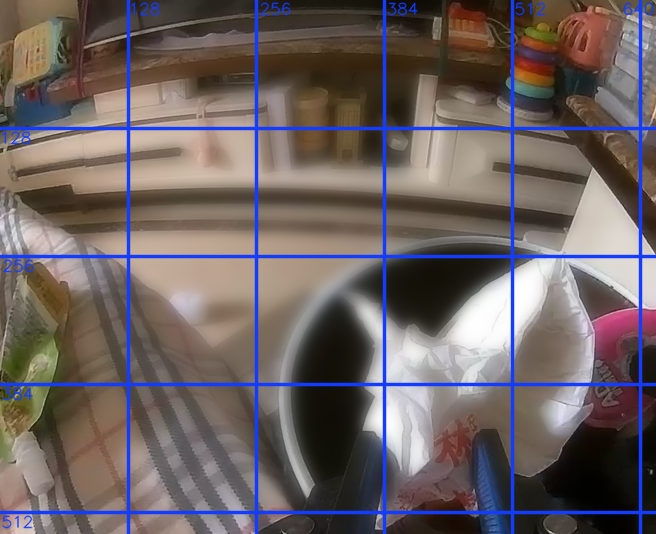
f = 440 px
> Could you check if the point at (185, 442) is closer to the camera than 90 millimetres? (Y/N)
N
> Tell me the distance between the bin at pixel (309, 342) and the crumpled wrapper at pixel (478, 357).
105 millimetres
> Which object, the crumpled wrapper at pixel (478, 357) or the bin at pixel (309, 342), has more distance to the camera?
the bin
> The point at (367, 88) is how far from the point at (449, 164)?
351 millimetres
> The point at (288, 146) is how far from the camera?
1092 millimetres
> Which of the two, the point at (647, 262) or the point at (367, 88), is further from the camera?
the point at (367, 88)
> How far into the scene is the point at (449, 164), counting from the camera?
1023 millimetres
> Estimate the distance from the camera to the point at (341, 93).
1079 millimetres
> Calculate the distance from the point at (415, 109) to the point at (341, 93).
199 millimetres
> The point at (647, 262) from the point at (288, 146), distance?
863 millimetres
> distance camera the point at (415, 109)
1035 millimetres
